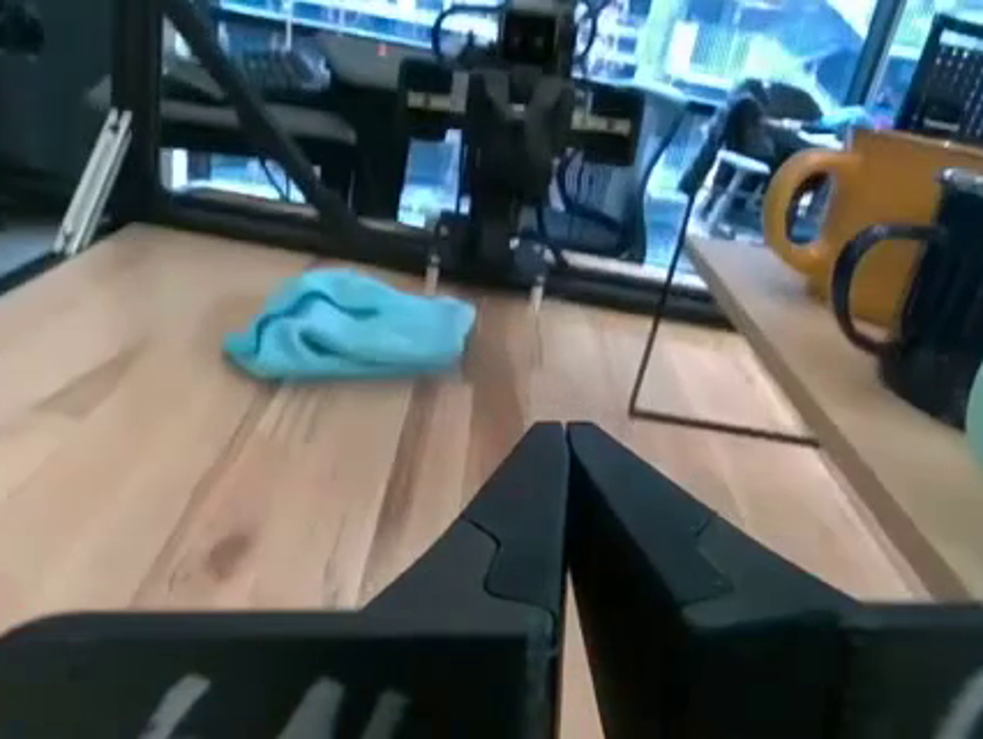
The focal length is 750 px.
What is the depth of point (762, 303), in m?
0.401
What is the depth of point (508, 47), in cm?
59.8
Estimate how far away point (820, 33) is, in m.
3.503
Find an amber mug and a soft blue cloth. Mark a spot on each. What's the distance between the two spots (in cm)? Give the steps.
Amber mug: pixel (884, 172), depth ≈ 38.8 cm
Soft blue cloth: pixel (340, 326), depth ≈ 53.6 cm
Offset in the image plane ≈ 32.5 cm
Depth offset = 53.6 - 38.8 = 14.8 cm
Total distance = √(offset in the image plane² + depth offset²) = √(32.5² + 14.8²) = 35.7 cm
